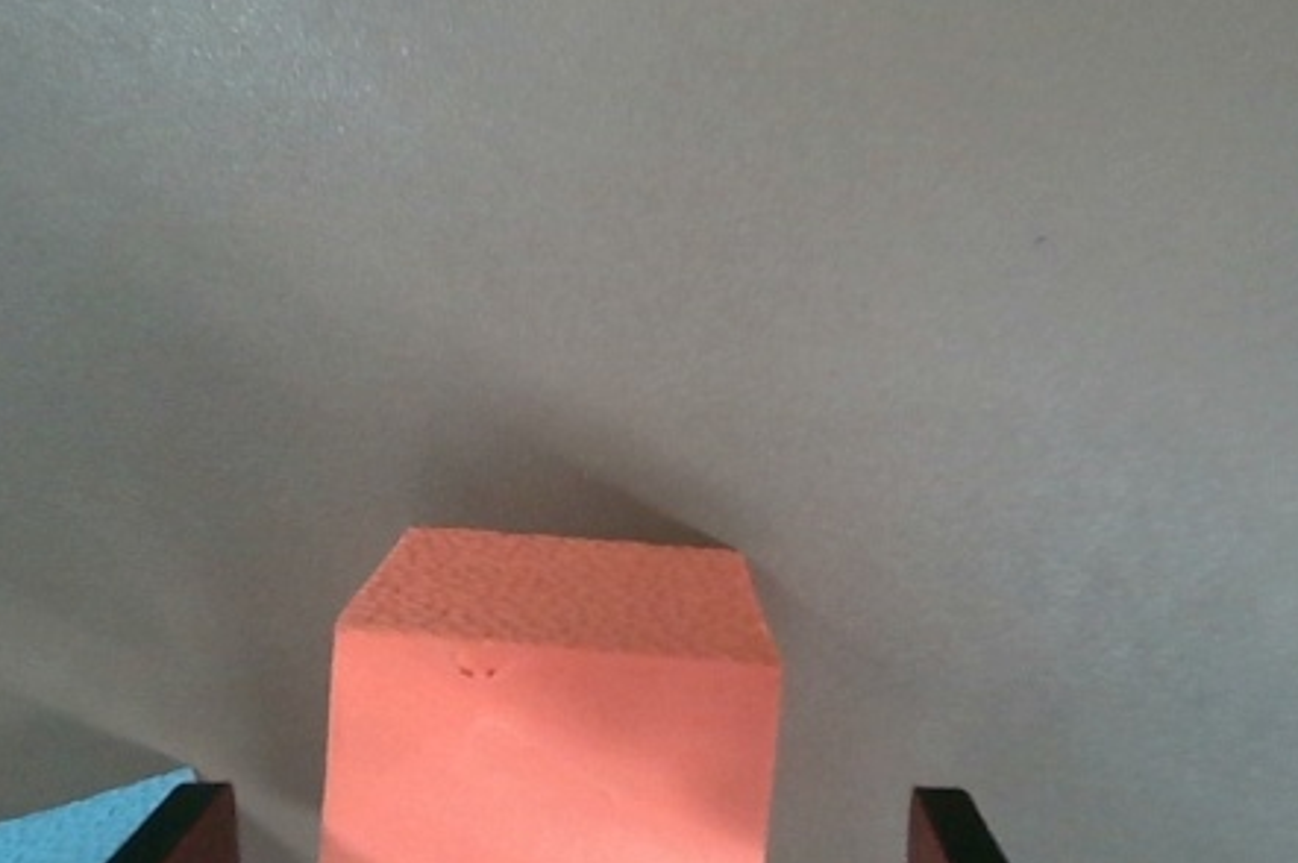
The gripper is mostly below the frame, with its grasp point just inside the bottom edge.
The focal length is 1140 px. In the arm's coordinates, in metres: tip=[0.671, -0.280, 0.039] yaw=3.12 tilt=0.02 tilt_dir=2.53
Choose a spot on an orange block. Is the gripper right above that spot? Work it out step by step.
Orange block: pixel (544, 838)
Where the gripper would land: (572, 850)
Error right in the image ≈ -0.002 m
Error up in the image ≈ 0.009 m
Image right, in the arm's axes = (cos(yaw), sin(yaw)) = (cos(3.12), sin(3.12)) = (-1.000, 0.022)
Image up, in the arm's axes = (-sin(yaw), cos(yaw)) = (-0.022, -1.000)
Move = error right * image right + error up * image up = -0.002 * (-1.000, 0.022) + 0.009 * (-0.022, -1.000) = (0.002, -0.009) m
New position = tip + move = (0.671, -0.280) + (0.002, -0.009) = (0.673, -0.289) m
Distance to move = sqrt(0.002^2 + (-0.009)^2) = 0.009 m
Lined up (within 0.02 m)? 0.009 < 0.02, so yes
